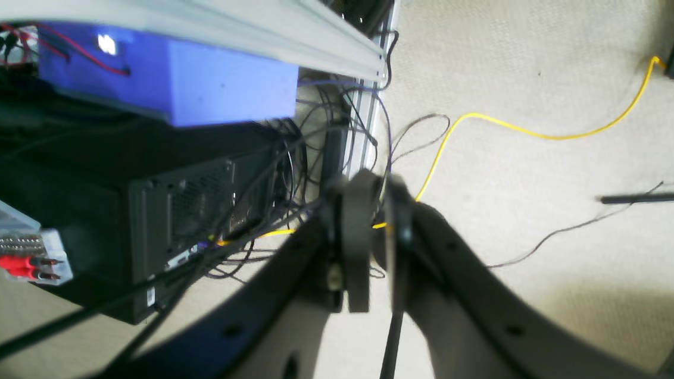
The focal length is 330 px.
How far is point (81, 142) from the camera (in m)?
0.460
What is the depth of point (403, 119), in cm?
78.3
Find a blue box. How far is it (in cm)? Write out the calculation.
Position in the image: (197, 84)
Edges: (157, 117), (173, 38)
Apparent span = √((173 − 157)² + (117 − 38)²) = 81 px
Actual span ≈ 3.6 cm
Depth = focal length × actual span / apparent span = 330 × 3.6 / 81 = 14.7 cm
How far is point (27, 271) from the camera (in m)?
0.458
